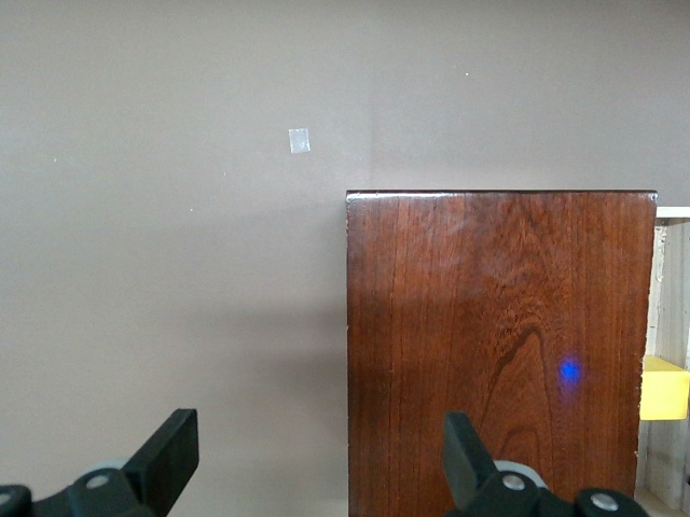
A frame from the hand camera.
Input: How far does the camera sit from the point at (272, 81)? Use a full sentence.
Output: The camera sees the point at (272, 81) at a depth of 526 mm.
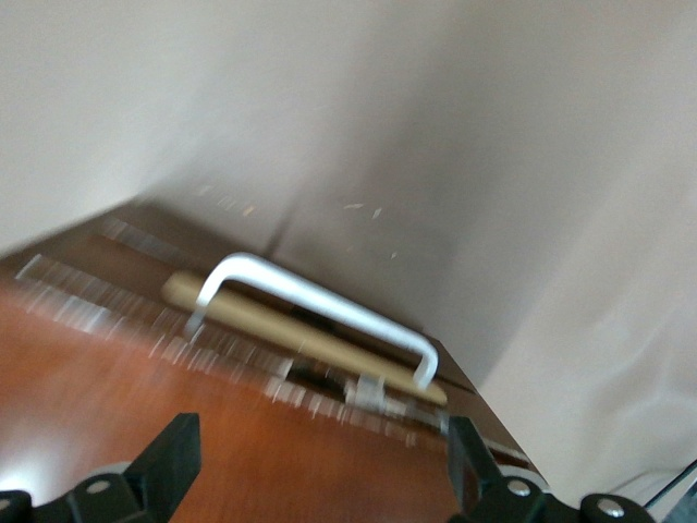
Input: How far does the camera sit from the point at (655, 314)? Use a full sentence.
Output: The camera sees the point at (655, 314) at a depth of 512 mm.
